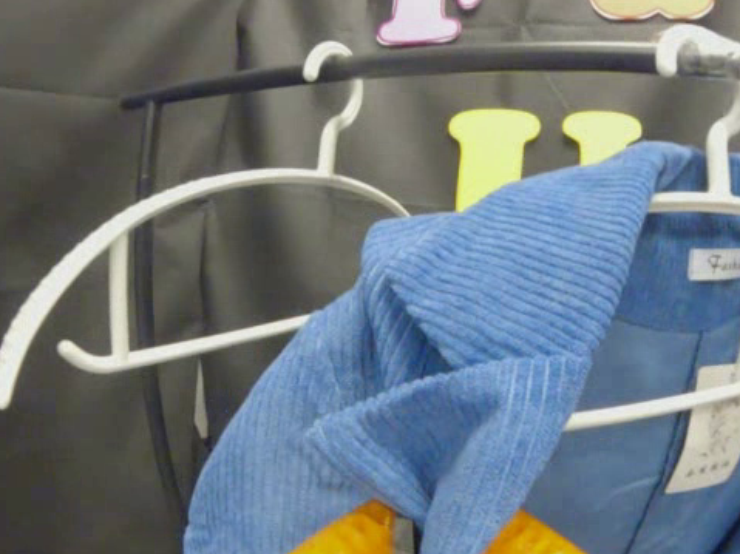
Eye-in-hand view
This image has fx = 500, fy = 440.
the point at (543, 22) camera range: 0.756 metres
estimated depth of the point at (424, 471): 0.125 metres
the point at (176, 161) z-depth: 0.921 metres
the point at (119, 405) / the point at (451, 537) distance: 0.937 metres
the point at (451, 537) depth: 0.099 metres
